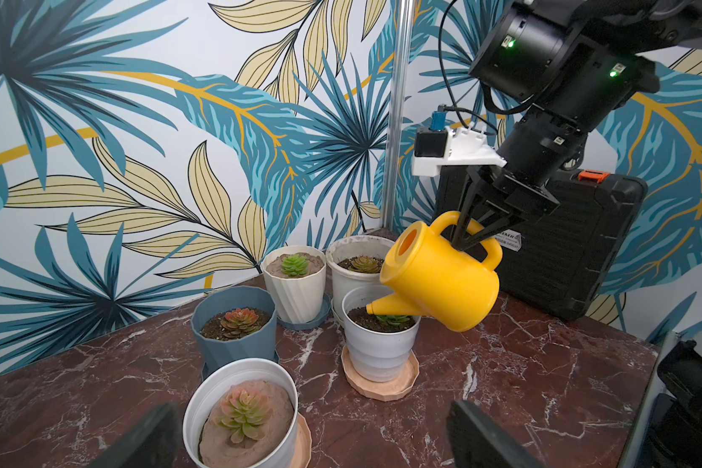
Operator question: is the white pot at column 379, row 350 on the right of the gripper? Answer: yes
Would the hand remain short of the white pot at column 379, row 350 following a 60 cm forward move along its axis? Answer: no
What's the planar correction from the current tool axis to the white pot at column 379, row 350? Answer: 10.2 cm right / 23.5 cm down
